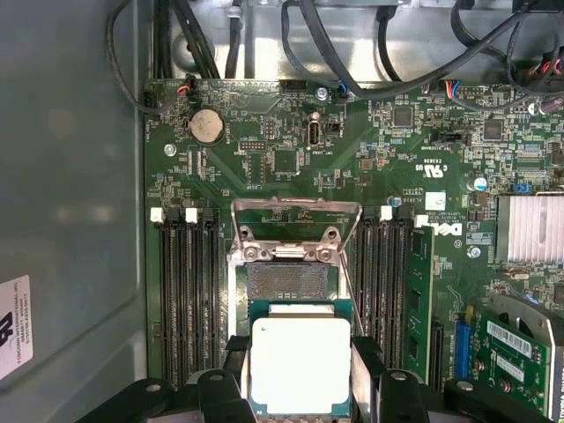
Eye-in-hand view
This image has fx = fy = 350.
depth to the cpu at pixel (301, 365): 146 mm.
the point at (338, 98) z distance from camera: 213 mm.
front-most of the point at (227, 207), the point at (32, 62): The point at (32, 62).
